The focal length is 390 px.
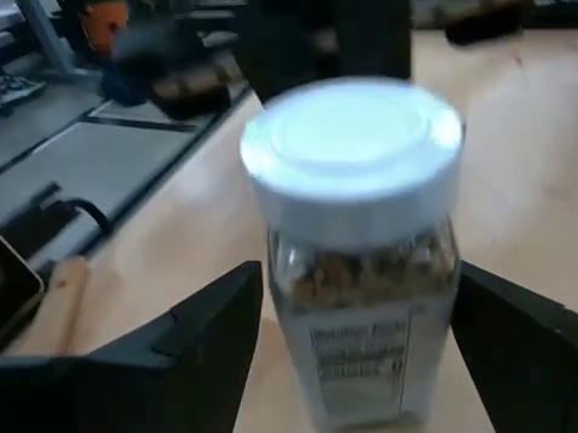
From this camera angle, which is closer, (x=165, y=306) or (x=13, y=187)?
(x=165, y=306)

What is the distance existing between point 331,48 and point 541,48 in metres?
0.303

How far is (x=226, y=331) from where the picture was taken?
0.079m

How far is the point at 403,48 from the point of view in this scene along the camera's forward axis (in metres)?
0.157

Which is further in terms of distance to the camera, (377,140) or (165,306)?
(165,306)

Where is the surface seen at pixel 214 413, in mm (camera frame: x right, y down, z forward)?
(-14, 37, 75)

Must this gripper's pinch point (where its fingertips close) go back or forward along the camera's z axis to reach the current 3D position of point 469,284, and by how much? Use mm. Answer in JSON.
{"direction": "back", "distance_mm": 19}

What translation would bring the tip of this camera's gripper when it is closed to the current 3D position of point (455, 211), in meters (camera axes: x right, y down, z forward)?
(0.072, -0.021, 0.099)

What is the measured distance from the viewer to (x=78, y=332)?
18.6cm

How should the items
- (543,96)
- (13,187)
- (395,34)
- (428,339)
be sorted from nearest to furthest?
1. (428,339)
2. (395,34)
3. (543,96)
4. (13,187)

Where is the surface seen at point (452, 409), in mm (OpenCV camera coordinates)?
(57, 68, 133)

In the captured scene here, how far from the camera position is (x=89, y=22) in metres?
2.560

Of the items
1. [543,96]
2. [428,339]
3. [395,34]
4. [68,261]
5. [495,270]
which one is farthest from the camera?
[543,96]

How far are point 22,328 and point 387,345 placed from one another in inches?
7.03

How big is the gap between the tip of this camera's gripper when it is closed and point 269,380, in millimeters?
69

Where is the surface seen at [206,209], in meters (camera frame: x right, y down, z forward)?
(-0.049, -0.004, 0.243)

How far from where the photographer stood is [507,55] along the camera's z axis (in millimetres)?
344

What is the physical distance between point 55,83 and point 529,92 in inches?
128.60

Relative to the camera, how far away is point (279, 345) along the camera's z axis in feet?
0.540

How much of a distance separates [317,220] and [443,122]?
1.21 inches

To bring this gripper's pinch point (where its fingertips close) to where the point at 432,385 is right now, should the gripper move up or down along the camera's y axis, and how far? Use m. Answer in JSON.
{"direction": "down", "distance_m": 0.033}

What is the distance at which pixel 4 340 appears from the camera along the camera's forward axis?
18.3 cm

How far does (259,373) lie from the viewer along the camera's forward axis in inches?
6.17

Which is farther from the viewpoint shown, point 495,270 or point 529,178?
point 529,178

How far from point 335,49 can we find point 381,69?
20mm

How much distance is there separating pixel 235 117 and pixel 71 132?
2.236 meters

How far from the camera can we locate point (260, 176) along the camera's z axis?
0.229 ft
